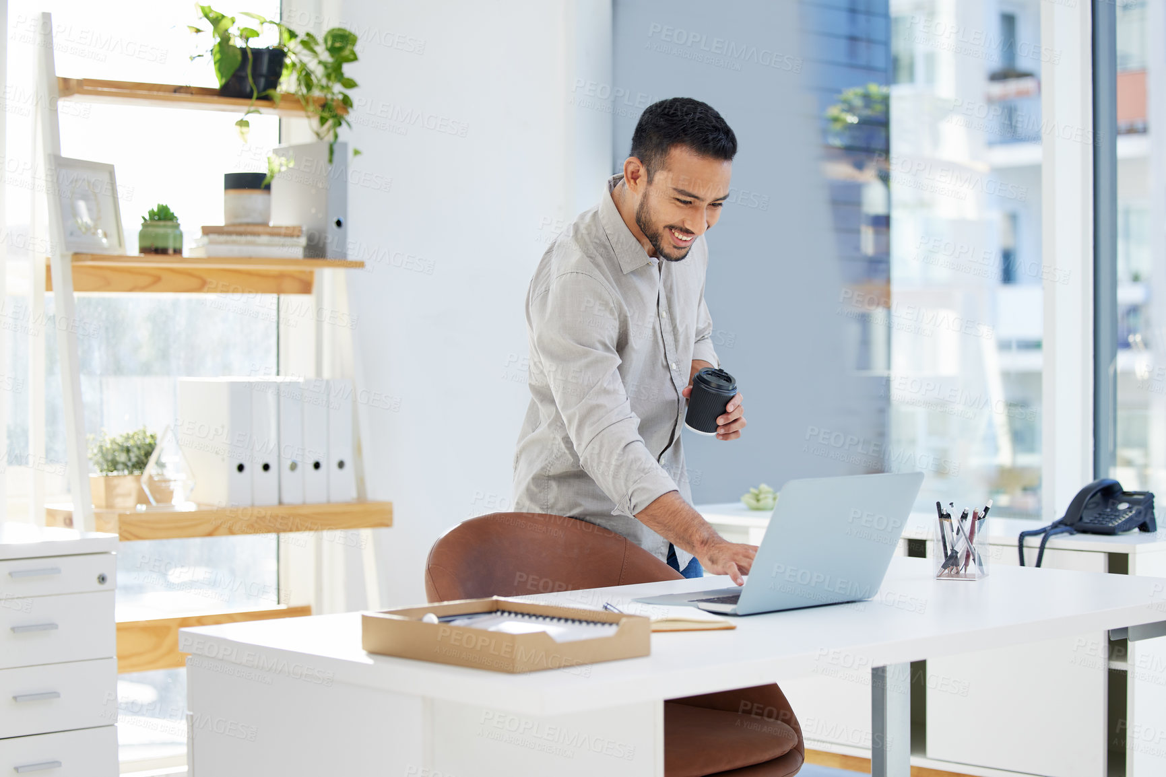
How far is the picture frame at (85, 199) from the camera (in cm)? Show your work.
Opposite edges: (83, 160), (95, 253)
True size ≈ 24.7 cm
Size in the image = √((95 − 83)² + (253 − 160)²) = 94 px
Focal length ≈ 1200 px
Distance = focal length × true size / size in the image = 1200 × 24.7 / 94 = 315.3 cm
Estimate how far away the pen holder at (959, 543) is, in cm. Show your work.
Opposite edges: (949, 507), (949, 579)
True size ≈ 12.0 cm
Size in the image = 579 − 507 = 72 px
Distance = focal length × true size / size in the image = 1200 × 12.0 / 72 = 200.0 cm
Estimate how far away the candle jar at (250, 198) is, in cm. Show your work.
Opposite edges: (247, 172), (247, 224)
True size ≈ 14.5 cm
Size in the image = 224 − 172 = 52 px
Distance = focal length × true size / size in the image = 1200 × 14.5 / 52 = 334.6 cm
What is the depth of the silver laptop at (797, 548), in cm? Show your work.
Opposite edges: (641, 600), (922, 474)
True size ≈ 41.6 cm
Size in the image = √((922 − 641)² + (600 − 474)²) = 308 px
Distance = focal length × true size / size in the image = 1200 × 41.6 / 308 = 162.1 cm
